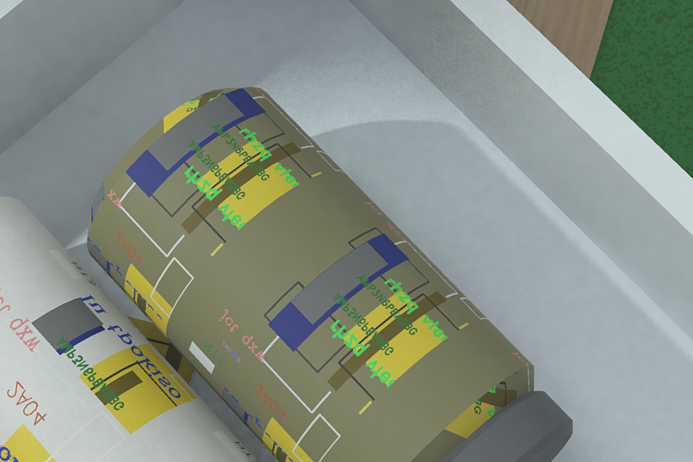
What is the true 3D distance from the spot at pixel (219,368) to the spot at pixel (397,180)? Round it. Write numbers in words.
ten centimetres
What distance is the spot at pixel (42,354) from the camera at? Round it. Write numbers in words.
forty-nine centimetres
Estimate the distance from the camera to the spot at pixel (584,353). Round it. Write numbers in words.
fifty-five centimetres
